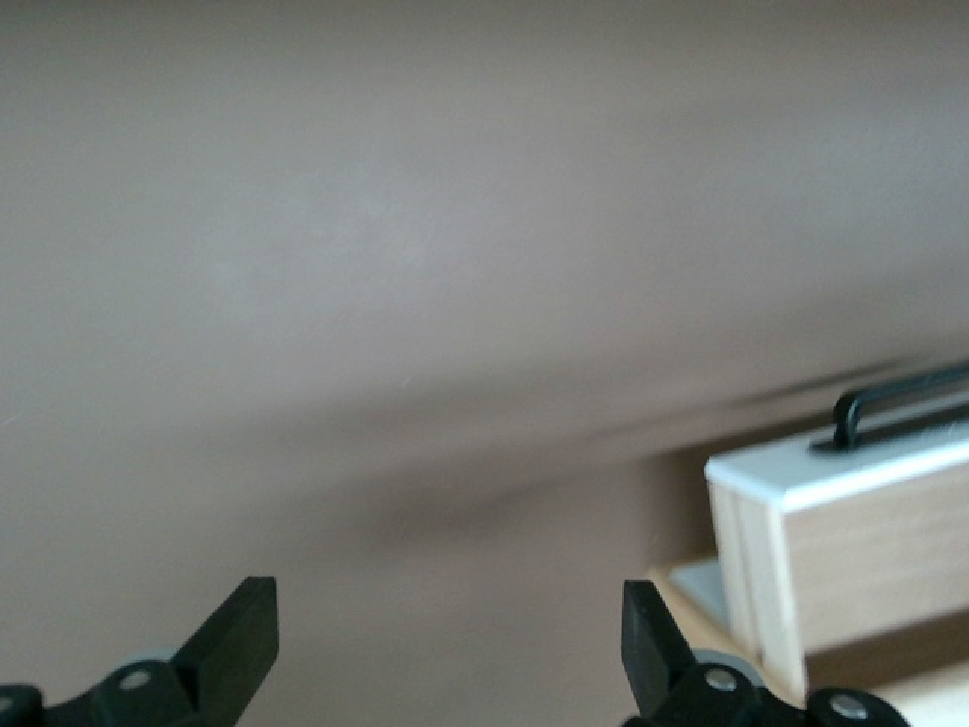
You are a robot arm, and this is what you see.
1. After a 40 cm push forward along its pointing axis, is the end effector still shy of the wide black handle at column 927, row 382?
no
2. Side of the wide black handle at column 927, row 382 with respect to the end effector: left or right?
For the wide black handle at column 927, row 382, it's right.
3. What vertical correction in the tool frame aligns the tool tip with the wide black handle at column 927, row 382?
Move the gripper 3.5 cm up.
